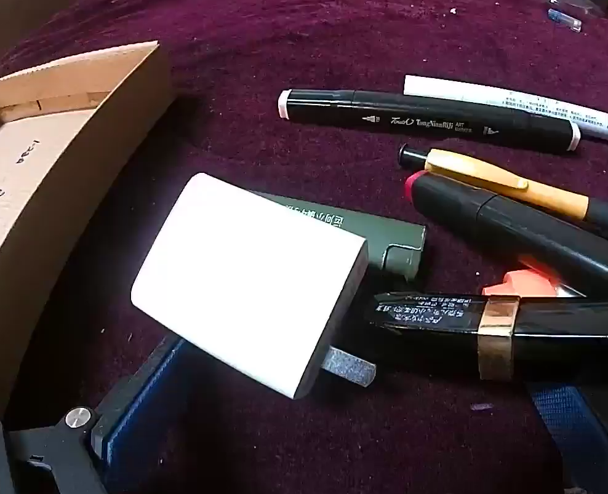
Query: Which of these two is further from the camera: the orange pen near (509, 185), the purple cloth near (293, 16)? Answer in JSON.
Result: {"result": "purple cloth"}
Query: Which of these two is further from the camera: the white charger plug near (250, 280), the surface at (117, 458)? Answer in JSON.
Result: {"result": "white charger plug near (250, 280)"}
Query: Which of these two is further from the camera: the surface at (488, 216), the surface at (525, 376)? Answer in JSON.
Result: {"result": "surface at (488, 216)"}
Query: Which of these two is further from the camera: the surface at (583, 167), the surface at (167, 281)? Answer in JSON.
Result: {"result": "surface at (583, 167)"}
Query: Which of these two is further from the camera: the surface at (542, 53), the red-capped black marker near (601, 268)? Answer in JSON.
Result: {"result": "surface at (542, 53)"}
